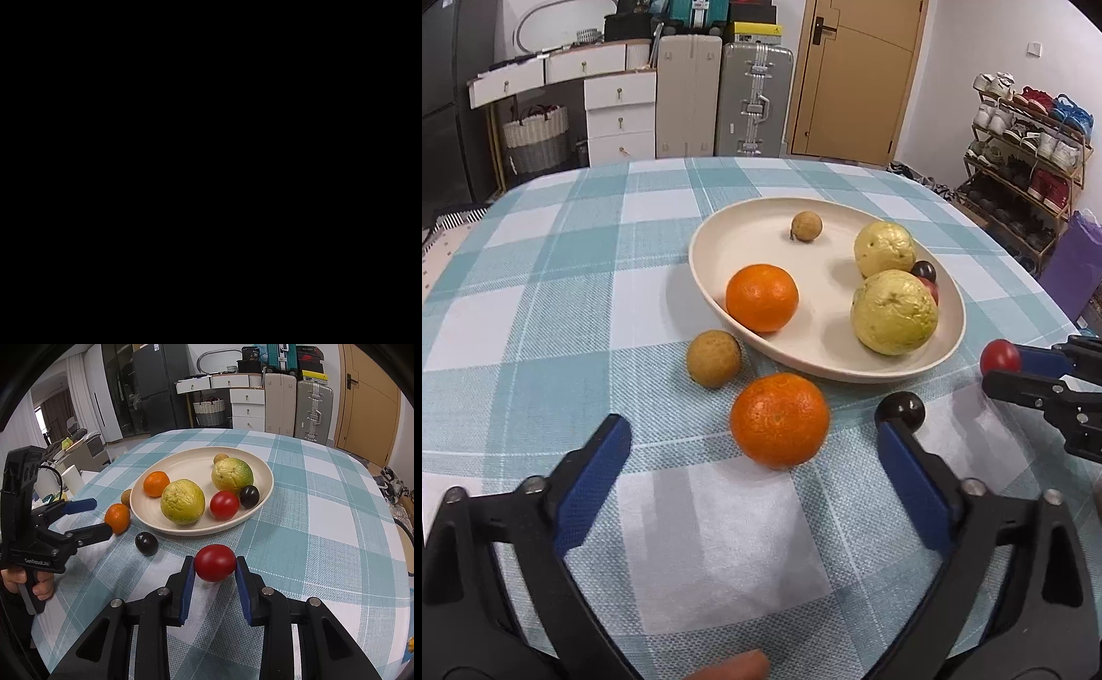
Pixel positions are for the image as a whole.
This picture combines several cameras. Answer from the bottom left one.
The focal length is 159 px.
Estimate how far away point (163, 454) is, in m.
0.375
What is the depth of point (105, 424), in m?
2.268
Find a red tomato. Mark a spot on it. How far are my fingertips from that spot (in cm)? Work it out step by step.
Where the fingertips would meet: at (215, 566), depth: about 12.9 cm
Red tomato: at (215, 562), depth: about 11.5 cm
Ahead = object depth - fingertip depth = 11.5 - 12.9 = -1.4 cm
Right of the fingertips: about -0.1 cm
Down from the fingertips: about -0.7 cm
Distance = sqrt(ahead^2 + right^2 + down^2) = sqrt((-1.4)^2 + (-0.1)^2 + (-0.7)^2) = 1.6 cm
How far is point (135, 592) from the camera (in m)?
0.144
